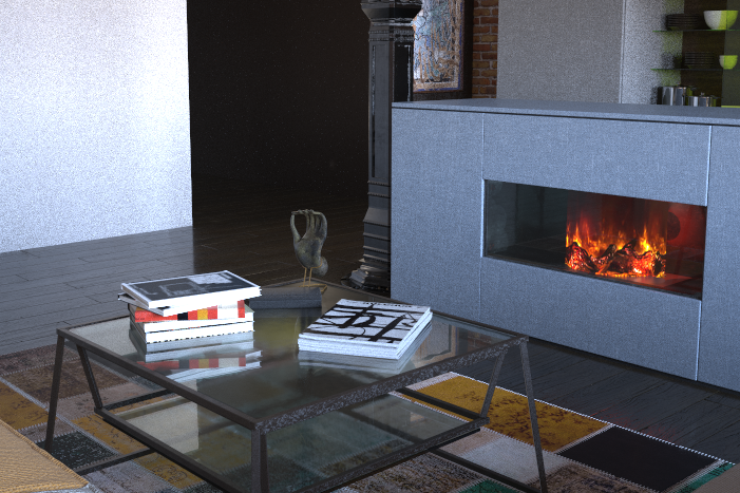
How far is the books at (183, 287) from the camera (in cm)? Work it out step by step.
Edge pixels: (134, 299), (256, 284)
Physical size ≈ 28.4 cm
Size in the image = sqrt((256 - 134)^2 + (299 - 284)^2) = 123 px
Focal length ≈ 940 px
Depth = focal length * physical size / size in the image = 940 * 28.4 / 123 = 217.0 cm
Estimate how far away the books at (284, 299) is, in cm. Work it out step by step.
Edge pixels: (247, 300), (321, 298)
Physical size ≈ 18.9 cm
Size in the image = sqrt((321 - 247)^2 + (300 - 298)^2) = 74 px
Depth = focal length * physical size / size in the image = 940 * 18.9 / 74 = 240.1 cm
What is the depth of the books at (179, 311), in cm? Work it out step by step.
Edge pixels: (118, 295), (243, 303)
Physical size ≈ 29.2 cm
Size in the image = sqrt((243 - 118)^2 + (303 - 295)^2) = 125 px
Depth = focal length * physical size / size in the image = 940 * 29.2 / 125 = 219.6 cm
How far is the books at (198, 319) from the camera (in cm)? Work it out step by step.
Edge pixels: (131, 318), (252, 316)
Physical size ≈ 28.2 cm
Size in the image = sqrt((252 - 131)^2 + (318 - 316)^2) = 121 px
Depth = focal length * physical size / size in the image = 940 * 28.2 / 121 = 219.1 cm
